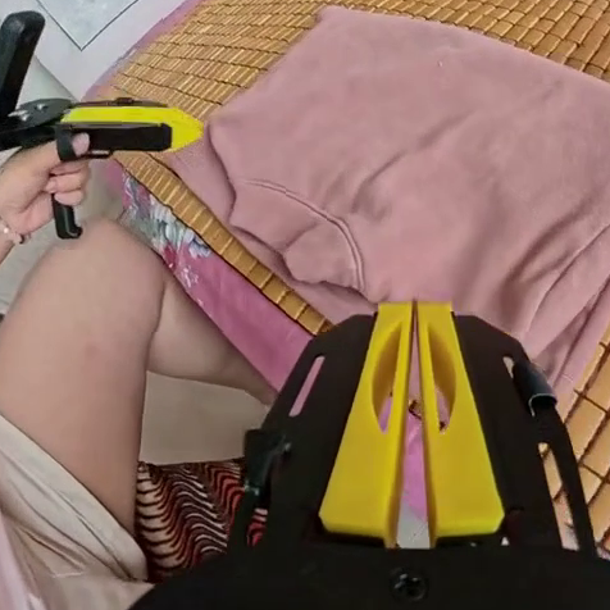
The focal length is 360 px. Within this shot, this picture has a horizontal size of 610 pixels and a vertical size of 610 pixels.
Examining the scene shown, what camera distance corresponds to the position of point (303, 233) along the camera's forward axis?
322mm

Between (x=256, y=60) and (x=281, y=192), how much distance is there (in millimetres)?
329

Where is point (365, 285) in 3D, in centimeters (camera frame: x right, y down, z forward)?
(4.7, -1.6, 27.9)

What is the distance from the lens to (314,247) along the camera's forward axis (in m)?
0.310

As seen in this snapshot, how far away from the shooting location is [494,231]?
244 millimetres

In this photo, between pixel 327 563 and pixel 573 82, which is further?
pixel 573 82

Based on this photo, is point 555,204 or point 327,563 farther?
point 555,204

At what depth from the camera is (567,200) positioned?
21.9 centimetres

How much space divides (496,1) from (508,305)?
49.9 centimetres

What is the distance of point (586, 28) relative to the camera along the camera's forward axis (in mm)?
288

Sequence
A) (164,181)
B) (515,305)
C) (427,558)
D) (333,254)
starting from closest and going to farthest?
(427,558)
(515,305)
(333,254)
(164,181)

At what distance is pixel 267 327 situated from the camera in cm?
33.1

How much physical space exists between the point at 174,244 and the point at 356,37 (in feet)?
1.106

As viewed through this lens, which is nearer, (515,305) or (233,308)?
(515,305)

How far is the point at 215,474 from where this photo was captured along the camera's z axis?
466mm

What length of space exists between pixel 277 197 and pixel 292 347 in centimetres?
14.6

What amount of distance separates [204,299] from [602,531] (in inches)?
16.61

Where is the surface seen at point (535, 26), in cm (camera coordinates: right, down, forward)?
(27.7, -38.4, 32.4)

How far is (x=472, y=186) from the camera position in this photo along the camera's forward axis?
0.864 feet

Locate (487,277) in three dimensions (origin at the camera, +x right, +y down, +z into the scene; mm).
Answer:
(132, -21, 238)

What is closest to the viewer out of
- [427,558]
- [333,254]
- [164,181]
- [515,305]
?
[427,558]

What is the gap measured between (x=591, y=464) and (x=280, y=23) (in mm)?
769

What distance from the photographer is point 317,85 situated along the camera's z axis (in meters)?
0.373
